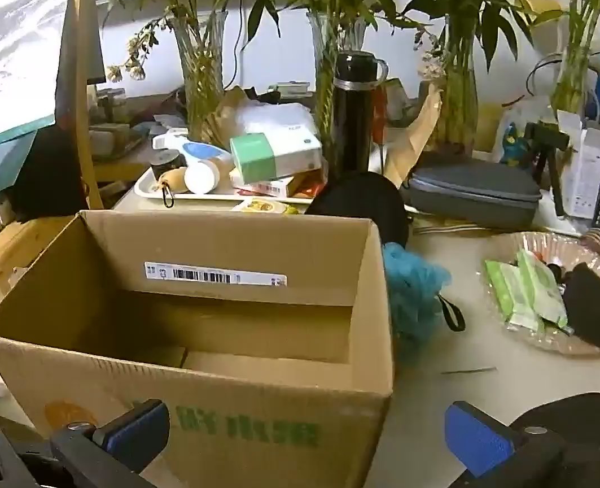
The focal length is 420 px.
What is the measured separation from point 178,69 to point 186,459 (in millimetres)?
1297

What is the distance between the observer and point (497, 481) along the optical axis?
0.061m

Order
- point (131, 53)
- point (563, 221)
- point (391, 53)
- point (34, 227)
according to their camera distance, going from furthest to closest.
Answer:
point (391, 53)
point (34, 227)
point (563, 221)
point (131, 53)

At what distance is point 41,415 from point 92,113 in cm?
121.0

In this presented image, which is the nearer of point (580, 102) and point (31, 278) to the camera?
point (31, 278)

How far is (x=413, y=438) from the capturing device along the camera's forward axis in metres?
0.341

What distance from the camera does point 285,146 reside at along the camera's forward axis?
658 millimetres

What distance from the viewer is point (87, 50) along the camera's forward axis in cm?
84.3

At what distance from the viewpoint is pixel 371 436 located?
0.669 ft

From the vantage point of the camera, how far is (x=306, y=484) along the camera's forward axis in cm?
23.5

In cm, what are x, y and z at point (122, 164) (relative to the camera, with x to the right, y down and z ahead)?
(-47.3, -22.4, 106.1)

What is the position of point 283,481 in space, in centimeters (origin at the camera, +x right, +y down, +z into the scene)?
(-1.1, 14.9, 23.7)

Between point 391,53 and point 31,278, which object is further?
point 391,53

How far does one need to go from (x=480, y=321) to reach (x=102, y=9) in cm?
141.8

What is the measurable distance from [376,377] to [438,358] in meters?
0.224

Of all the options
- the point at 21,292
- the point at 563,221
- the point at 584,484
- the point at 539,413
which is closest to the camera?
the point at 584,484

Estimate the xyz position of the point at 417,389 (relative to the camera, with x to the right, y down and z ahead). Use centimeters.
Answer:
(11.6, 14.0, 38.6)

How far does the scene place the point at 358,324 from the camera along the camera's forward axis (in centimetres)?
32.9

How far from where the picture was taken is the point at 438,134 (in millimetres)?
748

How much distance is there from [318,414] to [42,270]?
0.241m

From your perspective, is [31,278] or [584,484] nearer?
[584,484]

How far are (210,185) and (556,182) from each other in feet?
1.960

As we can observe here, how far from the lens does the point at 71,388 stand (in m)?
0.219
